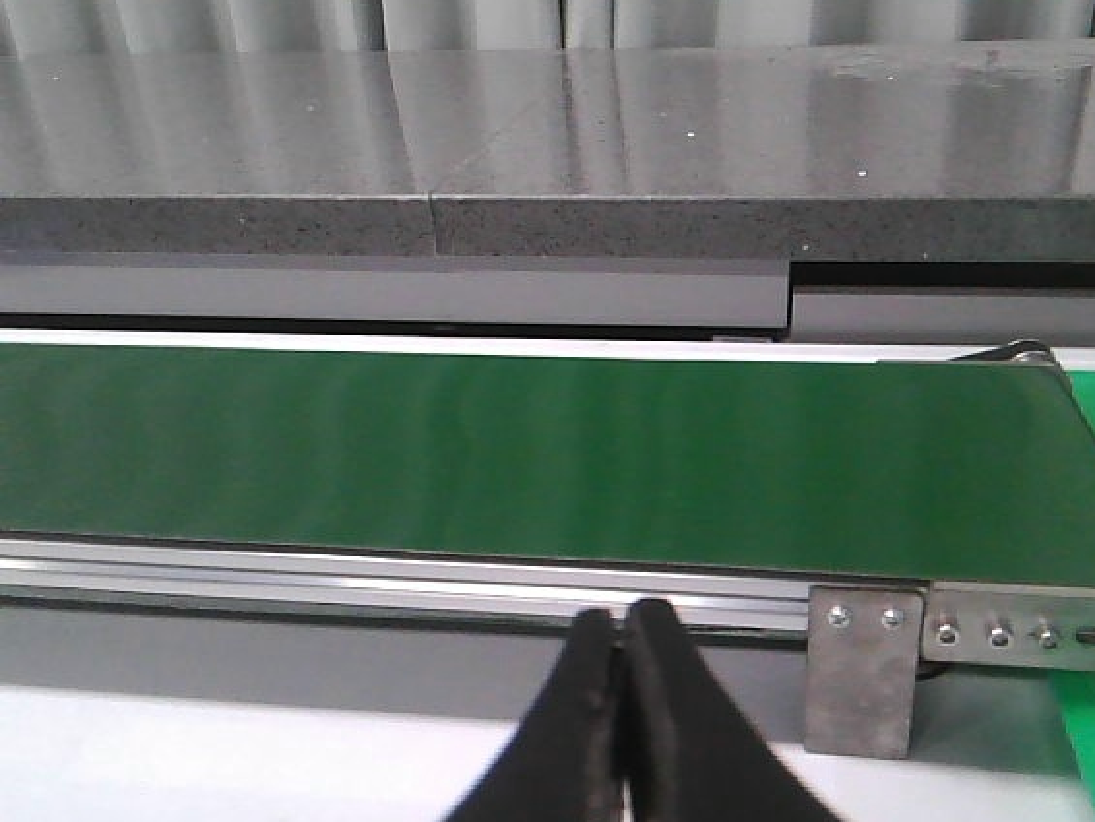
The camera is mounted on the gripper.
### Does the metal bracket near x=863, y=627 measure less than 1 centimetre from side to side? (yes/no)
No.

